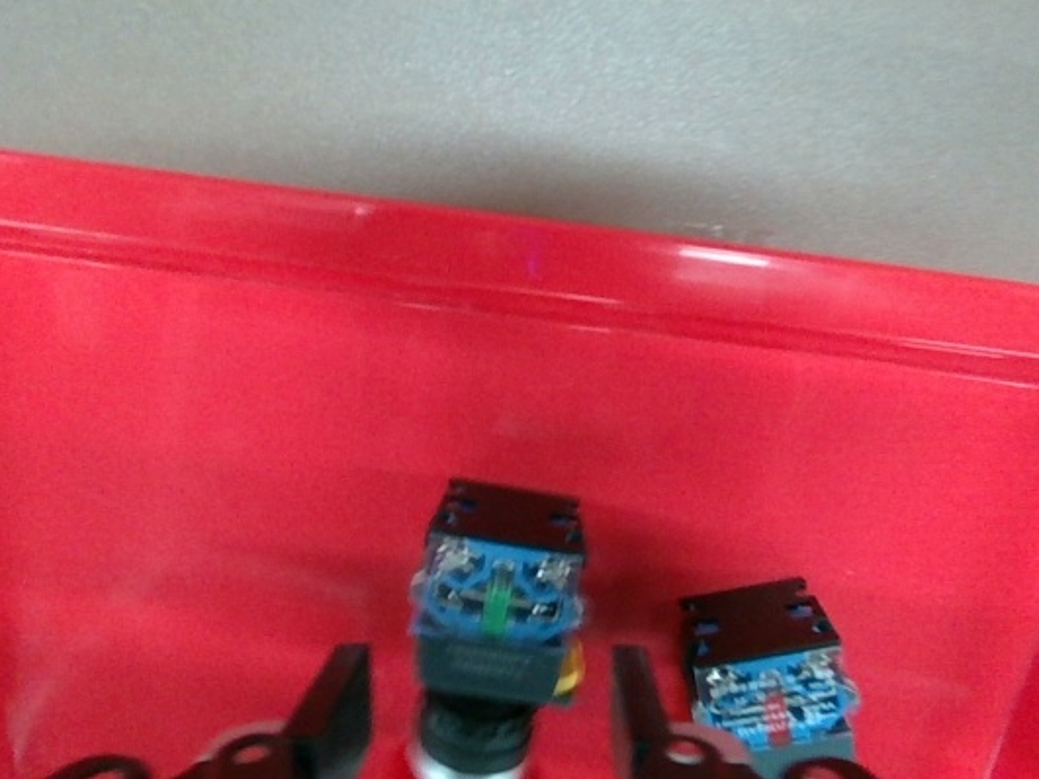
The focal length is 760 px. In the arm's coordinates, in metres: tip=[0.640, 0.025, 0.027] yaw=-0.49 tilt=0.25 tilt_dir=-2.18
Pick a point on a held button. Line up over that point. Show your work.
Held button: pixel (496, 603)
Where the gripper would land: (490, 669)
Offset right in the picture ≈ 0.002 m
Offset up in the picture ≈ 0.015 m
Picture right, in the arm's axes = (cos(yaw), sin(yaw)) = (cos(-0.49), sin(-0.49)) = (0.882, -0.471)
Picture up, in the arm's axes = (-sin(yaw), cos(yaw)) = (0.471, 0.882)
Move = offset right × picture right + offset up × picture up = 0.002 × (0.882, -0.471) + 0.015 × (0.471, 0.882) = (0.009, 0.012) m
Target = tip + move = (0.640, 0.025) + (0.009, 0.012) = (0.649, 0.037) m
Distance to move = √(0.009² + 0.012²) = 0.015 m
Lined up to begin with (within 0.02 m)? 0.015 < 0.02, so yes
